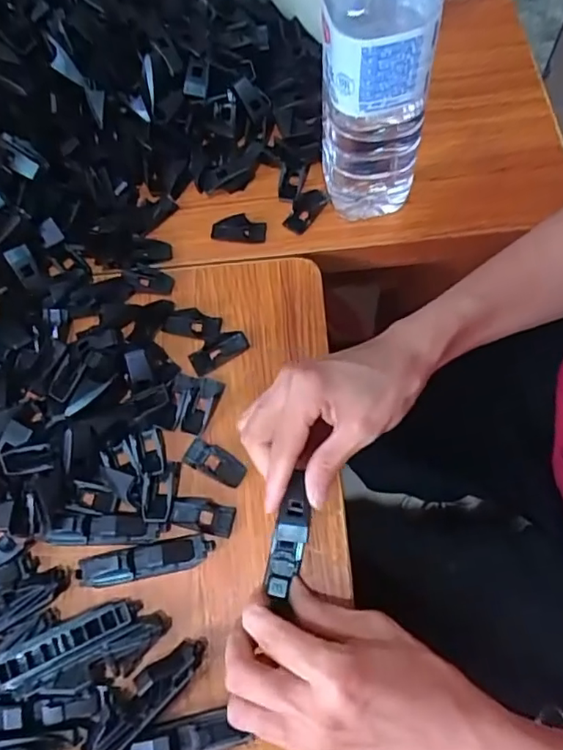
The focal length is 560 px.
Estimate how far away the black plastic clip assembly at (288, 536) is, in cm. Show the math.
Edge pixels: (302, 470), (276, 614)
True span ≈ 8.6 cm
Span in the image = √((302 - 276)² + (614 - 470)²) = 146 px
Depth = focal length × true span / span in the image = 560 × 8.6 / 146 = 33.0 cm
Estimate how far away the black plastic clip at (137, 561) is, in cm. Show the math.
Edge pixels: (76, 576), (216, 546)
True span ≈ 8.6 cm
Span in the image = √((216 - 76)² + (576 - 546)²) = 143 px
Depth = focal length × true span / span in the image = 560 × 8.6 / 143 = 33.7 cm
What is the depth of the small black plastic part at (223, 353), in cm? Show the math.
Edge pixels: (192, 367), (246, 335)
True span ≈ 4.4 cm
Span in the image = √((246 - 192)² + (367 - 335)²) = 63 px
Depth = focal length × true span / span in the image = 560 × 4.4 / 63 = 39.1 cm
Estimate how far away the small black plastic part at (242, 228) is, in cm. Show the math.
Edge pixels: (212, 226), (267, 231)
True span ≈ 4.3 cm
Span in the image = √((267 - 212)² + (231 - 226)²) = 55 px
Depth = focal length × true span / span in the image = 560 × 4.3 / 55 = 43.8 cm
